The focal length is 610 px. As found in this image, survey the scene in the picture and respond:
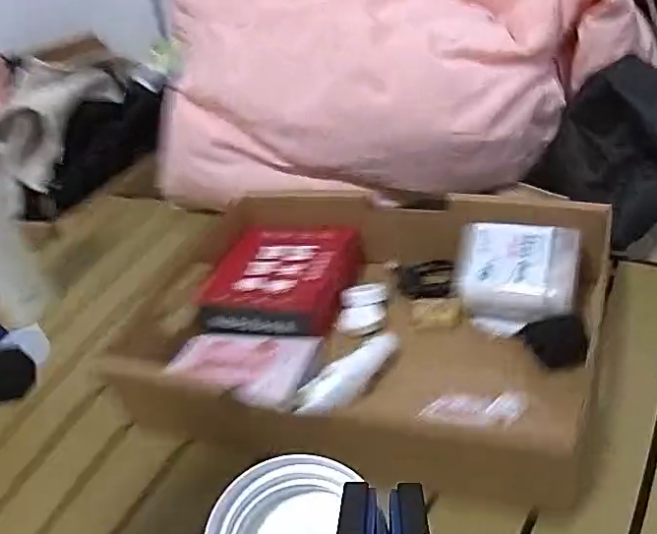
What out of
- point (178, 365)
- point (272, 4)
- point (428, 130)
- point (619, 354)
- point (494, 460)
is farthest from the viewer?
point (272, 4)

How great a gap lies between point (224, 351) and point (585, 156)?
34.5 cm

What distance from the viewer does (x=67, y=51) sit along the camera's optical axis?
54.60 inches

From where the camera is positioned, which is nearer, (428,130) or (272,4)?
(428,130)

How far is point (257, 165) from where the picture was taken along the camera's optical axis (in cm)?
57.3

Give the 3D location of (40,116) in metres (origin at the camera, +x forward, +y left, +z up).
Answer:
(0.763, 0.403, 0.219)

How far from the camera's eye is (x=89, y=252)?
0.681 meters

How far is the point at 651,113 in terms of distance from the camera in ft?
1.372

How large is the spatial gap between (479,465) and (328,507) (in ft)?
0.578

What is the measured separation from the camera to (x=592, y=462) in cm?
31.4

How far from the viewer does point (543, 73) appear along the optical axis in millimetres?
490

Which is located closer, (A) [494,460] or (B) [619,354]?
(A) [494,460]

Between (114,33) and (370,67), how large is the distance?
106.9 cm

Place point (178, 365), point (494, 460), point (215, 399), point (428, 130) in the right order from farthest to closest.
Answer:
point (428, 130)
point (178, 365)
point (215, 399)
point (494, 460)

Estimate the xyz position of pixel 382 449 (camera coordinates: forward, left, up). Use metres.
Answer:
(0.307, -0.028, -0.096)

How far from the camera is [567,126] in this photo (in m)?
0.505

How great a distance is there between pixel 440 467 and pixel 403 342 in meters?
0.140

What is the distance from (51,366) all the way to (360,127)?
35.0cm

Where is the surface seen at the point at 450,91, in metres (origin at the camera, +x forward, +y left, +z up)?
(0.472, -0.097, 0.144)

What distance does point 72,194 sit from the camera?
0.799 m

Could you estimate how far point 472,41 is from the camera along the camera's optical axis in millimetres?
480

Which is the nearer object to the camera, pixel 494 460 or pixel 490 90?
pixel 494 460

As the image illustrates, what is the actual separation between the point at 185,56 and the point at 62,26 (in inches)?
40.73
